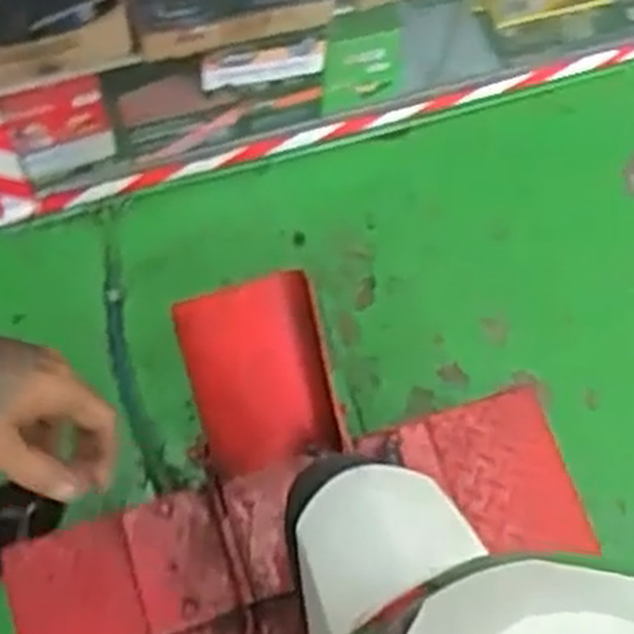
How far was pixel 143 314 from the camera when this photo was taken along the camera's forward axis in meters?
1.43

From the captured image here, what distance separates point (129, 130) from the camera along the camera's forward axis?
1.35 meters

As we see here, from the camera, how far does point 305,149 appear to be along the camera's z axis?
1.49m

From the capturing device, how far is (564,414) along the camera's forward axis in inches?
58.92

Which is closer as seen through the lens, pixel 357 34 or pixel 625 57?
pixel 357 34

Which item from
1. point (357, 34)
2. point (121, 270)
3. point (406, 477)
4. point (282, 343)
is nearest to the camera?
point (406, 477)

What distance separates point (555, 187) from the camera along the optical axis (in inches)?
59.79

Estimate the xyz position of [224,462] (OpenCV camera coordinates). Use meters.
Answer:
(-0.112, 0.175, 1.204)

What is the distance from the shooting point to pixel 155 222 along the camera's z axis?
4.850 feet

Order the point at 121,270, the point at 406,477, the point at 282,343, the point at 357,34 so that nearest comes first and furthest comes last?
the point at 406,477 < the point at 282,343 < the point at 357,34 < the point at 121,270

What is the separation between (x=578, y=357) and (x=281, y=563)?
1.890ft

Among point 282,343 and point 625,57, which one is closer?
point 282,343

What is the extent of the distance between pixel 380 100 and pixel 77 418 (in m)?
1.00

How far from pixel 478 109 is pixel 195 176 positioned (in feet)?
1.49

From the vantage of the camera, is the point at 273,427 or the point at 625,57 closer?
the point at 273,427

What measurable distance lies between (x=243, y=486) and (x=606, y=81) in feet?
2.88

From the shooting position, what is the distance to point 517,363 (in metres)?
1.48

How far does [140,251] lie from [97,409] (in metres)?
0.92

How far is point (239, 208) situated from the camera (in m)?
1.48

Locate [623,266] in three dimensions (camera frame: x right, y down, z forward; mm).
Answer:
(463, -78, 1510)

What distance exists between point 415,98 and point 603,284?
39.8 centimetres

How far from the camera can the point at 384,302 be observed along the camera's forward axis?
4.857ft

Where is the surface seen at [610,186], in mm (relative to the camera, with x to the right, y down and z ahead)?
(448, -202, 1517)
